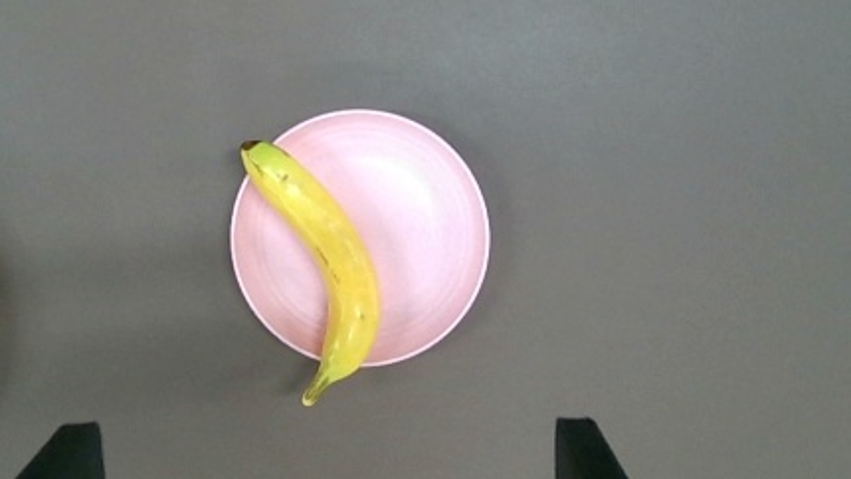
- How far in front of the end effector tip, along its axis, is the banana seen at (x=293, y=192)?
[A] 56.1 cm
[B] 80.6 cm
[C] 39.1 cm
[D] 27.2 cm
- C
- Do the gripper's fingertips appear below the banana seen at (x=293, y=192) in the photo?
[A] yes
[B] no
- A
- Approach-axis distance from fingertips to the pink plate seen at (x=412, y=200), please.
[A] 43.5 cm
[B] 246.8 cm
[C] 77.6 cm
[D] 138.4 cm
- A
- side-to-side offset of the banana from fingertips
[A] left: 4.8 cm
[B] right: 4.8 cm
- A
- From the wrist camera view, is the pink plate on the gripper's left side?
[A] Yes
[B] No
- B
